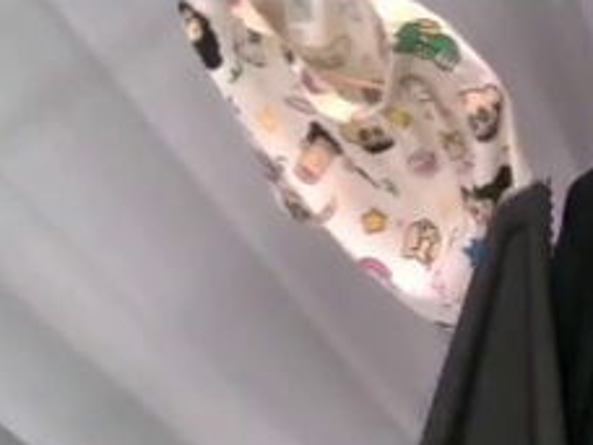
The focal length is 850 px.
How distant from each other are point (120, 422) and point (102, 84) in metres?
0.46

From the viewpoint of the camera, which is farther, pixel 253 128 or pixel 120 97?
pixel 120 97

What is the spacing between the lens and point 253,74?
73.7 cm

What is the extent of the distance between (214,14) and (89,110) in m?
0.41

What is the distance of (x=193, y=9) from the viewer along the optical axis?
717 millimetres

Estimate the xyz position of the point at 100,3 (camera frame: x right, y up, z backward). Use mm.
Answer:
(-213, 247, -1037)

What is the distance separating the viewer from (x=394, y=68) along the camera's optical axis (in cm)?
65.7

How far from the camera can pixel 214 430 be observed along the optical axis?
4.220 feet

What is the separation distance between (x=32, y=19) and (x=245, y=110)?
354 mm

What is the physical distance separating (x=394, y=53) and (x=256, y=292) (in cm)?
64.5

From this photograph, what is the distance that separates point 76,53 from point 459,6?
519 mm

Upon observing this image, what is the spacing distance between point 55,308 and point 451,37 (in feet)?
2.29

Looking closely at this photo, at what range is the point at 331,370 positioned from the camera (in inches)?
53.07

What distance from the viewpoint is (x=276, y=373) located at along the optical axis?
1.30 metres

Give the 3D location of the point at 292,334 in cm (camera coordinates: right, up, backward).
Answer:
(-0.1, -16.7, -129.6)

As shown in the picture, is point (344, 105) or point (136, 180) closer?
point (344, 105)

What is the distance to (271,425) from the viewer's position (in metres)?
1.32

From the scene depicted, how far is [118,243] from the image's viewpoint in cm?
113.9

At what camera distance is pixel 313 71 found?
0.70m

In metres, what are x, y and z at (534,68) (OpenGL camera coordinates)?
(0.374, 0.245, -1.308)
